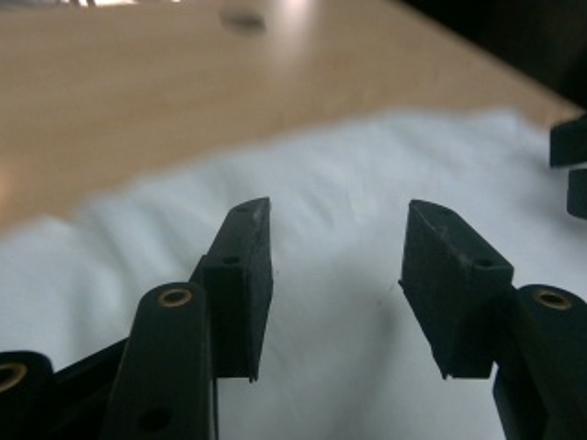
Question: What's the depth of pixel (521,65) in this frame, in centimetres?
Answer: 121.1

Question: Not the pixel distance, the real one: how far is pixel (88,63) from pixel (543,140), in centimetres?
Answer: 40.9

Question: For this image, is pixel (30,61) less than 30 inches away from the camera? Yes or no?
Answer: yes

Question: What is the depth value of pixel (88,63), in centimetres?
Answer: 33.9

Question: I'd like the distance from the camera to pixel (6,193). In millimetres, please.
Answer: 236

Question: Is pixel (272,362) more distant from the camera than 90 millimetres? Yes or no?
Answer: yes

